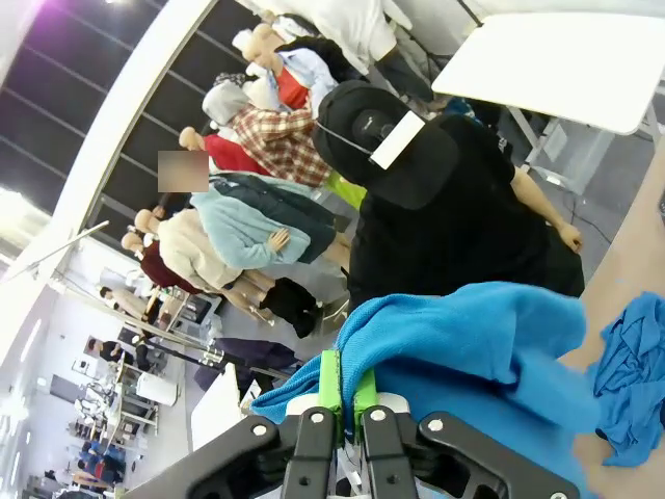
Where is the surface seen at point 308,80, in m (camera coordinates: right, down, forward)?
(-0.148, -0.973, 2.036)

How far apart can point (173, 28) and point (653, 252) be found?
6.427 metres

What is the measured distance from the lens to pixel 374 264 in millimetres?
838

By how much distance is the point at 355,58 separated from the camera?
108.71 inches

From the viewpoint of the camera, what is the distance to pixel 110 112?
17.126 ft

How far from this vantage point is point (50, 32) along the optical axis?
13.045 ft

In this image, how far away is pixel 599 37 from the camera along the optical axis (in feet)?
3.346

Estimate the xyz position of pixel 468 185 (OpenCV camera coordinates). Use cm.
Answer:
(29.4, -13.9, 78.6)

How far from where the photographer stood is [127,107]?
529.7cm

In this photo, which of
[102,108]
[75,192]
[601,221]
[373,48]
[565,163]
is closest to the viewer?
[601,221]

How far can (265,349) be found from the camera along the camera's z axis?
2.866m

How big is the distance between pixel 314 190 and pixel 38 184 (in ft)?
19.787

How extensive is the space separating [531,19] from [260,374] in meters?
2.890

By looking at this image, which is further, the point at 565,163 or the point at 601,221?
the point at 565,163

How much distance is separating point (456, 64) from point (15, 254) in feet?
22.526

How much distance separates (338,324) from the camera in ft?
9.744

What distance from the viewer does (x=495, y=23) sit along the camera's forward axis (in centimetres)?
159.6

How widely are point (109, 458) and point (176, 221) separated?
5.793m

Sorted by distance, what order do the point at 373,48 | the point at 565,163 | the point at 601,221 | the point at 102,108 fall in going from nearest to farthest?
the point at 601,221 → the point at 565,163 → the point at 373,48 → the point at 102,108

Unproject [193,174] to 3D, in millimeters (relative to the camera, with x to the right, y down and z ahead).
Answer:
(-711, -381, 1808)

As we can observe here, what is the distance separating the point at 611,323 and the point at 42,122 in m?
7.218

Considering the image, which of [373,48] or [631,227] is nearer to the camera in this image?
[631,227]

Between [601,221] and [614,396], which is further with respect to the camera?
[601,221]
